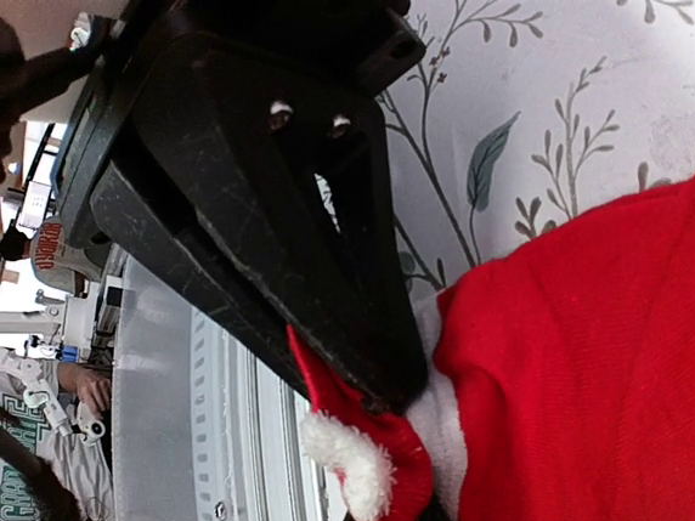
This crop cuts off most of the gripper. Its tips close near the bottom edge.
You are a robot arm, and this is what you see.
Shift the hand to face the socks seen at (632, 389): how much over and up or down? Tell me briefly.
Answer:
Shift 1.6 inches right and 1.8 inches up.
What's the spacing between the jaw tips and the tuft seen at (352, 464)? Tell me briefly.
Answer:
1.3 inches from the fingertips.
